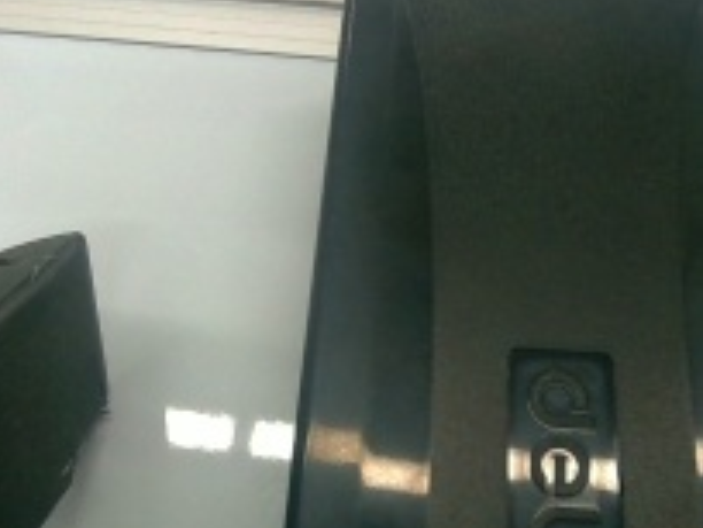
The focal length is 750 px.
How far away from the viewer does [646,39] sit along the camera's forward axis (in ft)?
0.314

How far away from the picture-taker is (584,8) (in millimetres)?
98

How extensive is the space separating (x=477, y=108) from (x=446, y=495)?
0.046 metres

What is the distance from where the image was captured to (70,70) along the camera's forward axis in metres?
0.137

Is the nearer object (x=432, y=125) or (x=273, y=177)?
(x=432, y=125)

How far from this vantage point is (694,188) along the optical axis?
0.283 feet

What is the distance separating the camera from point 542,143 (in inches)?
3.52

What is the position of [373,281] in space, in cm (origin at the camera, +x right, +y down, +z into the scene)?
(0.3, 0.2, 8.2)

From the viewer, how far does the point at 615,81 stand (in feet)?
0.305

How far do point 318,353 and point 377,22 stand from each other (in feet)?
0.150

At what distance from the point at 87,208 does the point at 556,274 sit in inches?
3.13

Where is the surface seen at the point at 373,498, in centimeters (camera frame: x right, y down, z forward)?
(0.2, 2.3, 7.2)

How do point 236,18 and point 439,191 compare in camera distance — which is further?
point 236,18

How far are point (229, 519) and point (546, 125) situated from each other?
2.64 inches

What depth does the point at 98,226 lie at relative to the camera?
0.406 feet

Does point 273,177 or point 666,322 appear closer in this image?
point 666,322

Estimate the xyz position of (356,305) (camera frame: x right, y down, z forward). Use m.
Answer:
(0.001, 0.004, 0.080)

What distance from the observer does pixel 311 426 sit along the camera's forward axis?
75mm

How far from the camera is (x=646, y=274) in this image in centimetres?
8.2

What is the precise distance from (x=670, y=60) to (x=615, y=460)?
0.052 metres
